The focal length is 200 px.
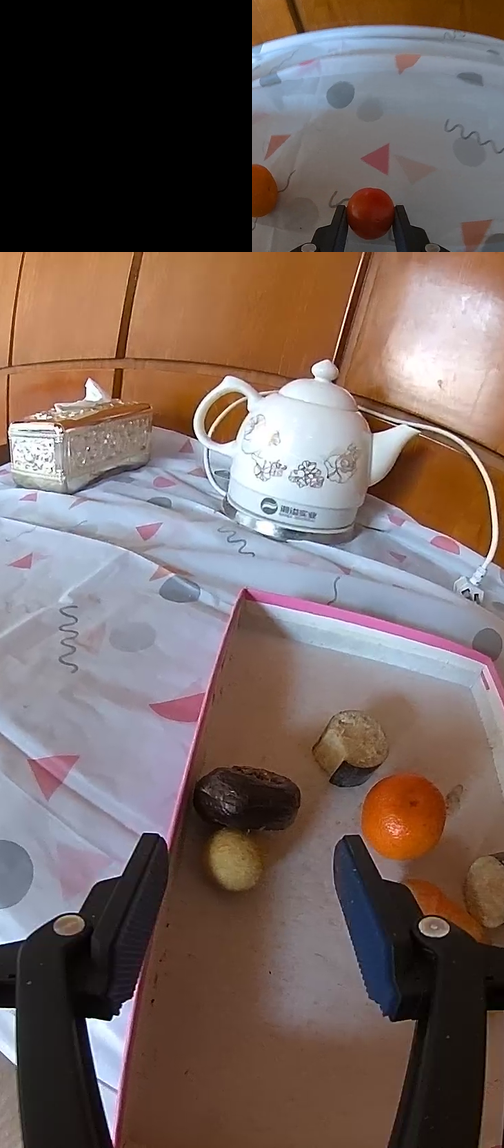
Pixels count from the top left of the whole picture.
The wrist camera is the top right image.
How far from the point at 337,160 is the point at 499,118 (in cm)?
15.7

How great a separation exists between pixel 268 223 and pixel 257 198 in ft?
0.091

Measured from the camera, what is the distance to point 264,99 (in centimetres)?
20.9

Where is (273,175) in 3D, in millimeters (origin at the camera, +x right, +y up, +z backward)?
(-92, -41, -152)

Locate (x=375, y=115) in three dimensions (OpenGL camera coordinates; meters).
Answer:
(-0.002, 0.009, -0.188)

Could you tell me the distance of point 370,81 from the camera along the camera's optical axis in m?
0.202

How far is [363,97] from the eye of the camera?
7.84 inches

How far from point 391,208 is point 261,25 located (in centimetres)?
38.1

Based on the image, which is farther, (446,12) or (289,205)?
(446,12)

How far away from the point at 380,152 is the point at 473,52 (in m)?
0.199

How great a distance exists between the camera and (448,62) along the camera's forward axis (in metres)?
0.189

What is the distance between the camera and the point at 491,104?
6.80 inches

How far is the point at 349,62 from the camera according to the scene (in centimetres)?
20.2

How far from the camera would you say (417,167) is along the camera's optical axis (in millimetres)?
149

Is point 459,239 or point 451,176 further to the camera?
point 451,176

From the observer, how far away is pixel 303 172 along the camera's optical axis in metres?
0.153

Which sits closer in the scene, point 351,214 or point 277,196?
point 351,214
